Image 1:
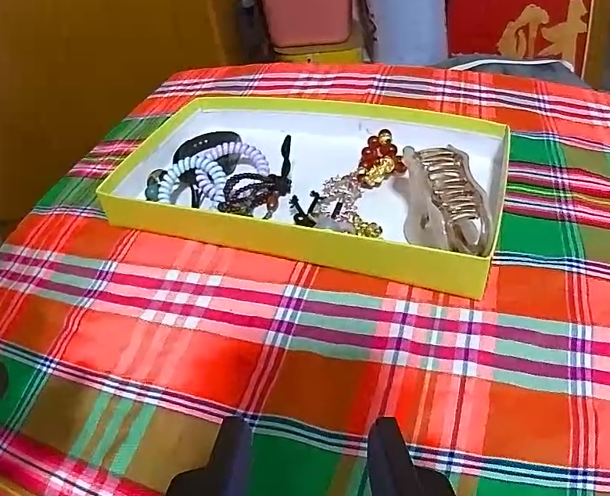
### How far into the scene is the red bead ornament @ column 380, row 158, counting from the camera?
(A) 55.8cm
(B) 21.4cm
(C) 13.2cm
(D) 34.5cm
(D) 34.5cm

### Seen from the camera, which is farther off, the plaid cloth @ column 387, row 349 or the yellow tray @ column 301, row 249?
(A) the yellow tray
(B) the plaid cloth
(A) the yellow tray

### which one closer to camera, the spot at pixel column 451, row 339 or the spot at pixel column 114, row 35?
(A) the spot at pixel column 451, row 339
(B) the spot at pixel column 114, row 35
(A) the spot at pixel column 451, row 339

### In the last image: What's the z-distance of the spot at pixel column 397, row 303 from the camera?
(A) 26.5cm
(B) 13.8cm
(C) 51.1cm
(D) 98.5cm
(A) 26.5cm

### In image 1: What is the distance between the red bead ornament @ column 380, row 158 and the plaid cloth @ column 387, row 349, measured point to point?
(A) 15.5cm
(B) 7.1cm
(A) 15.5cm

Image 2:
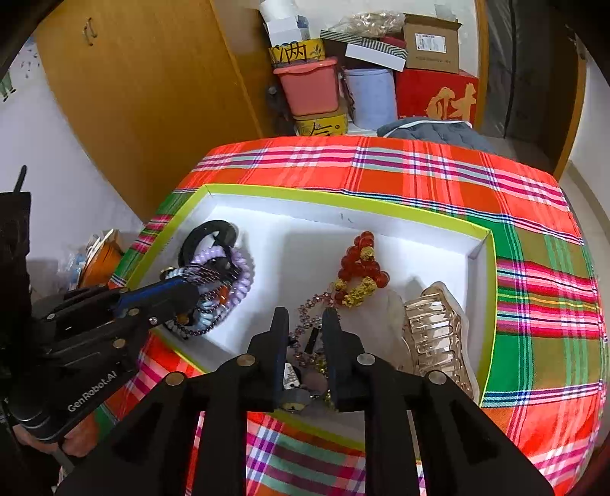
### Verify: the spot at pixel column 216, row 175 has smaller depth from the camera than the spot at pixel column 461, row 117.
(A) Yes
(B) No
(A) Yes

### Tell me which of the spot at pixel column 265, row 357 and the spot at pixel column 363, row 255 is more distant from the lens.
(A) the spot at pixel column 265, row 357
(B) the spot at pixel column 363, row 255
(B) the spot at pixel column 363, row 255

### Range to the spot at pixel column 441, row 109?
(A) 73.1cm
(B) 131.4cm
(A) 73.1cm

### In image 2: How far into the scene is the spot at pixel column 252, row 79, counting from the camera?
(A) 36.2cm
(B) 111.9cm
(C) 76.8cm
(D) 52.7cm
(D) 52.7cm

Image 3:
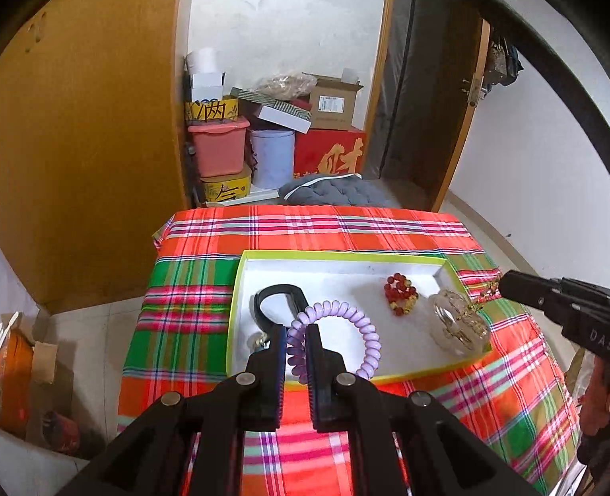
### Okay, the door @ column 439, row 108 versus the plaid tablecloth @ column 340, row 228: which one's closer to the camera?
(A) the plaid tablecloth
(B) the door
(A) the plaid tablecloth

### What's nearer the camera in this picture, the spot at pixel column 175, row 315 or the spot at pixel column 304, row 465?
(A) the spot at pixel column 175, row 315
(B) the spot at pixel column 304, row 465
(B) the spot at pixel column 304, row 465

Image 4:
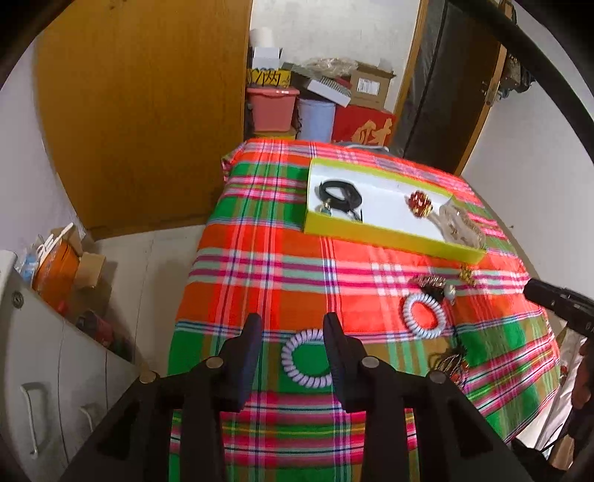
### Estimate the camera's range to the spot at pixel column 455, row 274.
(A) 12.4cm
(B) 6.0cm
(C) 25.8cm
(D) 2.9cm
(C) 25.8cm

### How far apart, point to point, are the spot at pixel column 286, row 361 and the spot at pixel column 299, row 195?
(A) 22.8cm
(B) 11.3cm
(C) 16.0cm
(A) 22.8cm

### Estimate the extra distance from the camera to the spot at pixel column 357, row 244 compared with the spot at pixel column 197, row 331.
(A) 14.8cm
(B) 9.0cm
(B) 9.0cm

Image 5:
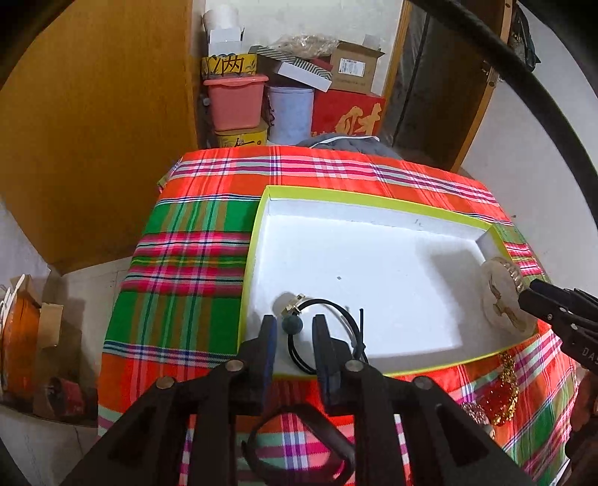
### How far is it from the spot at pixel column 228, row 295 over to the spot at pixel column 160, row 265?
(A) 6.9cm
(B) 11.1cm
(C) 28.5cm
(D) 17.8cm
(A) 6.9cm

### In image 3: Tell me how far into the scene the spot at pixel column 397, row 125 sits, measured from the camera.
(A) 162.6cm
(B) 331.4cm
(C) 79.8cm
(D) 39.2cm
(A) 162.6cm

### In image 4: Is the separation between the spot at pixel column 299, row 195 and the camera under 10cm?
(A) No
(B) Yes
(A) No

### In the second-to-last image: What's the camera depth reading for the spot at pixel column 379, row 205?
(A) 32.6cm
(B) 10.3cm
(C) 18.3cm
(A) 32.6cm

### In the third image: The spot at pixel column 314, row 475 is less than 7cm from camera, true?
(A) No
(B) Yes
(A) No

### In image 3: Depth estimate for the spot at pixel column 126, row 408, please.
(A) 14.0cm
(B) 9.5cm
(A) 14.0cm

